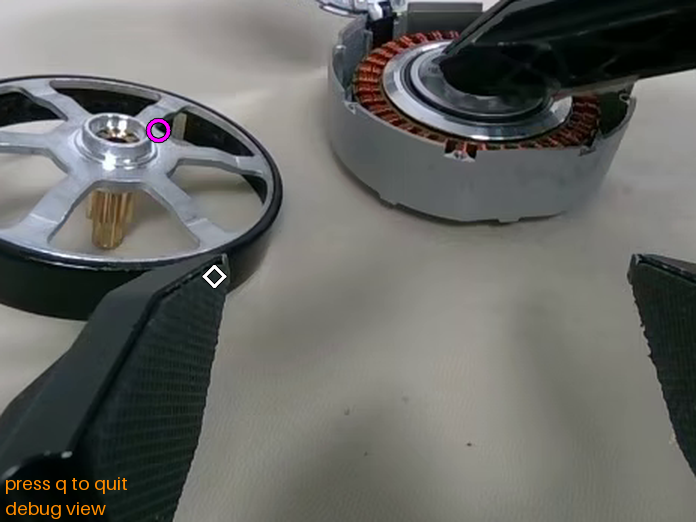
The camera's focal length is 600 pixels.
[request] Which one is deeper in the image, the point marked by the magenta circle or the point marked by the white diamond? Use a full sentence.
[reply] Comparing the point marked by the white diamond with the point marked by the magenta circle, the object at greater depth is the point marked by the magenta circle.
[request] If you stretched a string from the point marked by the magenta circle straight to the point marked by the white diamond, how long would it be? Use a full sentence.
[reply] A string stretched from the point marked by the magenta circle to the point marked by the white diamond would measure 84 millimetres.
